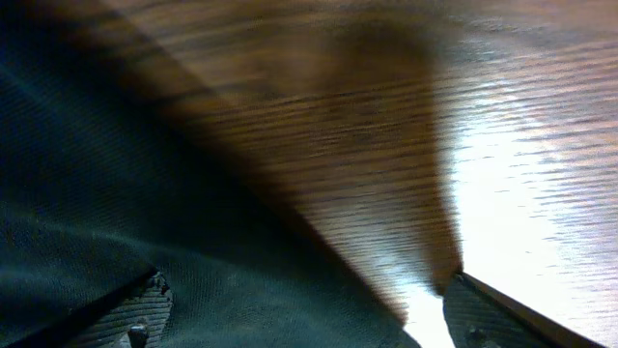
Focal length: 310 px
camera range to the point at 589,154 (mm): 76
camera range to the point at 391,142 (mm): 75
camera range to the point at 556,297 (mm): 99
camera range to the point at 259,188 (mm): 81
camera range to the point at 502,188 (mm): 81
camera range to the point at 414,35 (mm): 64
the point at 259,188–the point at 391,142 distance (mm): 35
